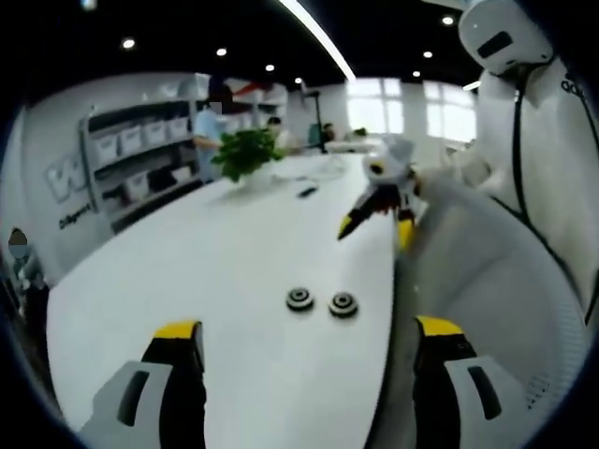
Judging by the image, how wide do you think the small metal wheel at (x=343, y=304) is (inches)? 1.6 inches
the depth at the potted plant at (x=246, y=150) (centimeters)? 79.0 centimeters
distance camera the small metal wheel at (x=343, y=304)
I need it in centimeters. 26.4 centimeters
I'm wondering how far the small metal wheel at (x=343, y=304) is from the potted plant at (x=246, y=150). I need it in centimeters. 75.7 centimeters
